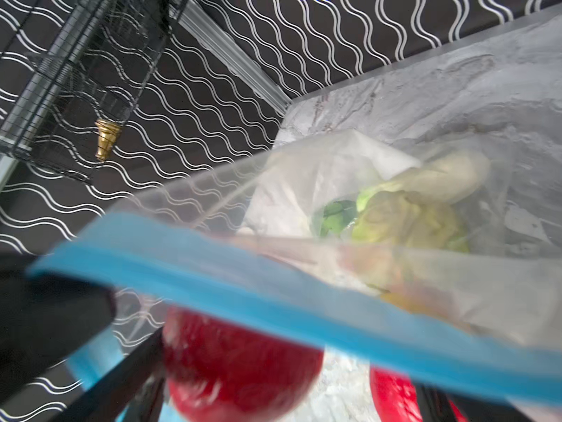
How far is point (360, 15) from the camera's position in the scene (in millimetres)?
369

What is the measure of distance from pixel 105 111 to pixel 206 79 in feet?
0.707

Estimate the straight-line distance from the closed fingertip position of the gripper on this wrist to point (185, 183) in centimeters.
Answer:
48.7

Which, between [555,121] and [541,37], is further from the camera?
[541,37]

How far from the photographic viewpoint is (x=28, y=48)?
14.50 inches

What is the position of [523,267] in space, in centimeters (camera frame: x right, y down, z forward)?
(20.2, 4.4, 19.0)

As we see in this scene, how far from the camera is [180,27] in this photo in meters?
0.504

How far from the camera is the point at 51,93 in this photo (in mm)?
380

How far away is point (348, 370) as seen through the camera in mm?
267

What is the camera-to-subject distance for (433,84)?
12.34 inches

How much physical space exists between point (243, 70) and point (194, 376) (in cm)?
63.5

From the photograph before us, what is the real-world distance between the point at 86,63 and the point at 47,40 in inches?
1.99

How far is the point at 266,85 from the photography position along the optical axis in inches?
24.10

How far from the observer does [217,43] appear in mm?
535

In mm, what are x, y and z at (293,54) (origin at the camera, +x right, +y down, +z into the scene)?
(27, -320, 504)

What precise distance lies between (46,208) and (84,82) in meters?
0.213

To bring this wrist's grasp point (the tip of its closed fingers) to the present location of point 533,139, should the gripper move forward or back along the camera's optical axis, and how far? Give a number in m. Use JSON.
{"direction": "forward", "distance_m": 0.119}

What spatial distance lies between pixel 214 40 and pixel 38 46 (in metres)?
0.300

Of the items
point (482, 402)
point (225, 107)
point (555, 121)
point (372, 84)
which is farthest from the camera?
point (225, 107)

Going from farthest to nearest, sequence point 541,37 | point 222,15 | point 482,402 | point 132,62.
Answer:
1. point 222,15
2. point 132,62
3. point 541,37
4. point 482,402

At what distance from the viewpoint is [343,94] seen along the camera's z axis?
0.452 m

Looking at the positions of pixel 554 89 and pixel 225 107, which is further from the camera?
pixel 225 107

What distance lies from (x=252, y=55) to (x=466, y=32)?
1.381 feet

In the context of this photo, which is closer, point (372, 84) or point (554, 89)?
point (554, 89)

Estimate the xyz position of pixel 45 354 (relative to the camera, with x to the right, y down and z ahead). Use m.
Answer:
(-0.051, 0.029, 0.054)

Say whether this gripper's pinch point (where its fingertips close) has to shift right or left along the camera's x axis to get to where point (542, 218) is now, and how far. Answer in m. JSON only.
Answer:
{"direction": "right", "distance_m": 0.221}

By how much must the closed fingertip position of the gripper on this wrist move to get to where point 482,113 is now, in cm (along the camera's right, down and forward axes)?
(22.6, -15.1, 16.0)
